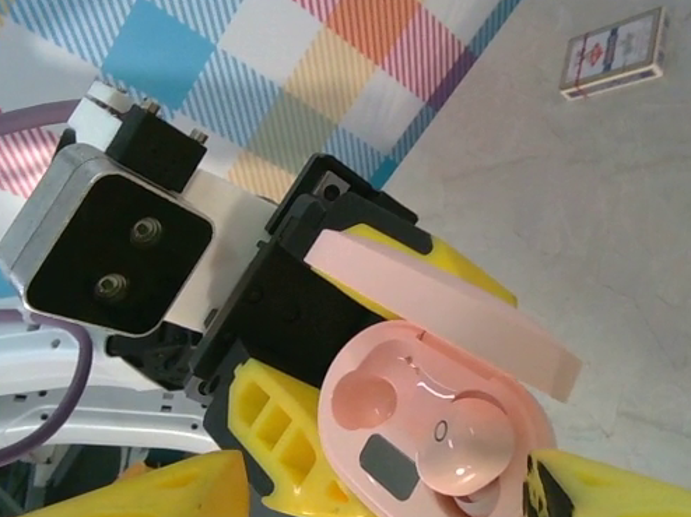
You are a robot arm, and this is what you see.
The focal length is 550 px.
**Guess how far the spot at pixel <199, 389> is from the lens. In cm, please.**
~18.4 centimeters

**Please verify whether the lens is less than 8 centimeters from the spot at pixel <119, 313>.**
nope

**Between the spot at pixel <199, 389> and the spot at pixel <141, 308>, what's the distance, in cm?**
~4.2 centimeters

**So how much further back is the spot at pixel <645, 137> than the spot at pixel <141, 308>, then, in cm?**
~28.5 centimeters

